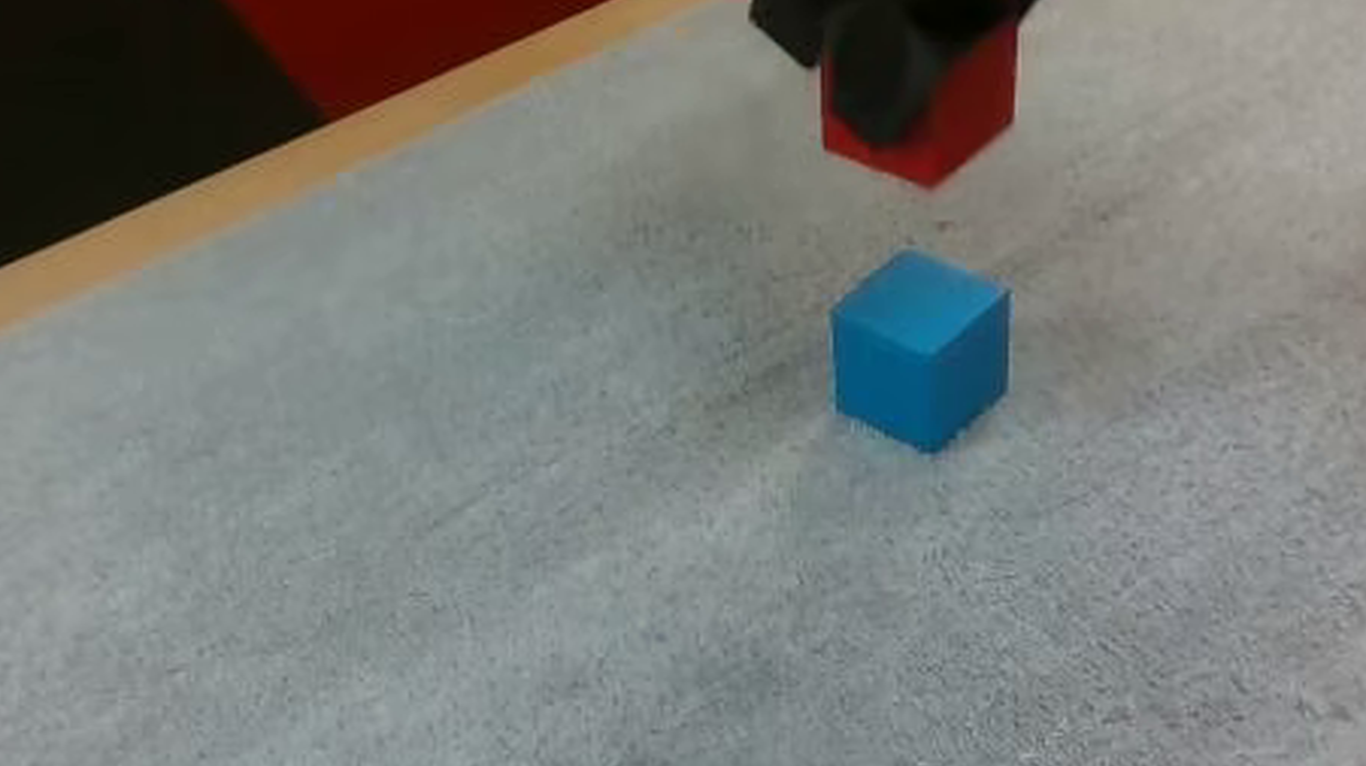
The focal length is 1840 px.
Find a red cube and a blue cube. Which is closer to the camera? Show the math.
Red cube: pixel (970, 104), depth ≈ 47.5 cm
Blue cube: pixel (922, 346), depth ≈ 54.8 cm
Depths: 47.5 < 54.8
Answer: red cube
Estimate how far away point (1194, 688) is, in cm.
49.8
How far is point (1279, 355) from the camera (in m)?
0.590
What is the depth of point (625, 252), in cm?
66.9
